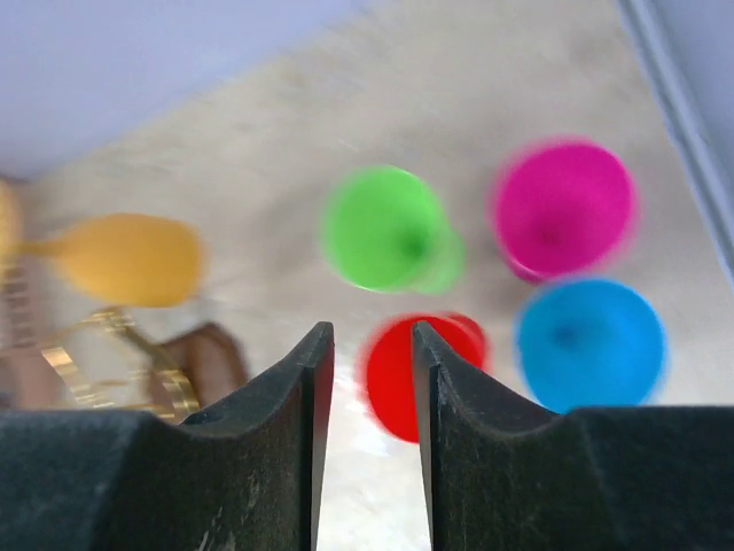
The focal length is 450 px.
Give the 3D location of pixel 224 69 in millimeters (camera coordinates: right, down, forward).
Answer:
(-180, -254, 535)

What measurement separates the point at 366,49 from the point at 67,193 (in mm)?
453

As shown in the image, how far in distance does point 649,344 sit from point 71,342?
25.99 inches

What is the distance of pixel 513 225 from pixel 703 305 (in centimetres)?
21.9

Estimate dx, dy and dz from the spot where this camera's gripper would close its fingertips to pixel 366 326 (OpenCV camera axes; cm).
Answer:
(-0.8, 3.2, 32.8)

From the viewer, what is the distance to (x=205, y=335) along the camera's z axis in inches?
20.52

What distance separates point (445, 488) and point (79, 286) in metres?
0.35

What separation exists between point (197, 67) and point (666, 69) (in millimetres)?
495

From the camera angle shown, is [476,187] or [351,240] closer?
[351,240]

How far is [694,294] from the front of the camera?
390 millimetres

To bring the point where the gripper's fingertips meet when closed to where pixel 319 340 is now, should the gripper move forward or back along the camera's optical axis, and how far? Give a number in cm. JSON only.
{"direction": "back", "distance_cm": 2.6}

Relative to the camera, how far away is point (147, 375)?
54.4 cm

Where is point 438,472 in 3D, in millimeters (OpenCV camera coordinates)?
(12, 37, 86)

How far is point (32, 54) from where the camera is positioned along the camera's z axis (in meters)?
0.44

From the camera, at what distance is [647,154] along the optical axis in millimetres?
408

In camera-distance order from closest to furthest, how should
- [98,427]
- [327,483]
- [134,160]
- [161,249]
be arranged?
[98,427] → [161,249] → [327,483] → [134,160]

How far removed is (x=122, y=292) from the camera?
1.132 feet

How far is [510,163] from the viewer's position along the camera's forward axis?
445 millimetres

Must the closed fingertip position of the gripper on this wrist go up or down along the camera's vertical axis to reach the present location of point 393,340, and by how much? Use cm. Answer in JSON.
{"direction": "down", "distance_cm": 2.4}

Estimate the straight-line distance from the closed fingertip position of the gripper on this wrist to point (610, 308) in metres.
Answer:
0.19

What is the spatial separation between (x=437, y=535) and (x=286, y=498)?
0.120ft

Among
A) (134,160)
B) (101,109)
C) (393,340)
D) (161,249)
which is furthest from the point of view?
(134,160)

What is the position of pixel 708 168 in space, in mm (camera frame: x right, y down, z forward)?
(303, -103, 403)

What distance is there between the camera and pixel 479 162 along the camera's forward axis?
454 millimetres

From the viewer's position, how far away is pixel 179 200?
0.56 meters

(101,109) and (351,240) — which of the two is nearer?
(351,240)

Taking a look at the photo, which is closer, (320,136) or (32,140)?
(320,136)
